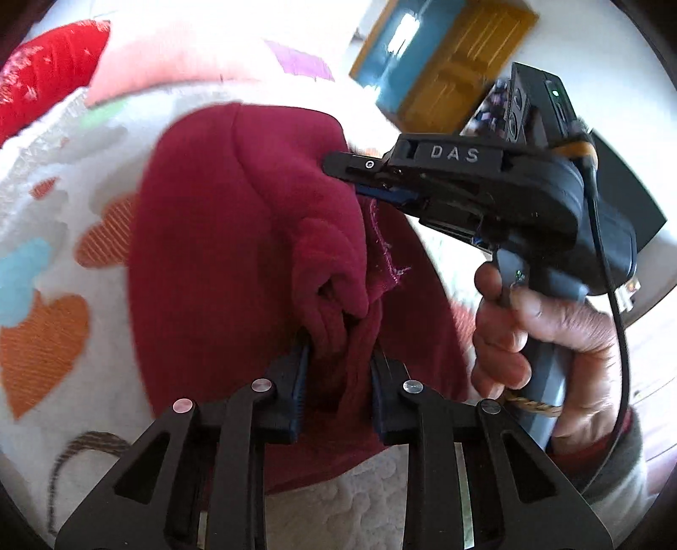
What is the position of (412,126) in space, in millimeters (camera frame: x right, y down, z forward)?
(887, -1730, 2550)

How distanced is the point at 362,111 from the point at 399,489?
2.135ft

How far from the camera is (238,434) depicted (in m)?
0.05

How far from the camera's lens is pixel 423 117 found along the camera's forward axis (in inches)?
93.12

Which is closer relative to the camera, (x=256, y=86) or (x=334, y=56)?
(x=256, y=86)

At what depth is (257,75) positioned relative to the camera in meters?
0.40

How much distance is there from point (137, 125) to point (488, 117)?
220.9cm

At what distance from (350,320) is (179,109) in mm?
399

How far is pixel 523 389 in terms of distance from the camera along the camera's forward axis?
0.09m

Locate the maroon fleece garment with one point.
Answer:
[237,237]

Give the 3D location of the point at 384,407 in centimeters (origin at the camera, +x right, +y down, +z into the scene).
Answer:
(1.5, 3.9, 7.0)

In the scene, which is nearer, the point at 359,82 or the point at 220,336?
the point at 220,336

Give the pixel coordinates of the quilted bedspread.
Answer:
(47,186)

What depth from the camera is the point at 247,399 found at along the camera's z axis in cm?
6.7

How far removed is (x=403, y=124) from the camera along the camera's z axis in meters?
2.60

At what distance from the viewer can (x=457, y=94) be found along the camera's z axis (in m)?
1.88

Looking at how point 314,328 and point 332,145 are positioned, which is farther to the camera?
point 332,145

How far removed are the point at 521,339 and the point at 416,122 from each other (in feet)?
10.13

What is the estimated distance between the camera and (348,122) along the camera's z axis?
0.42 m
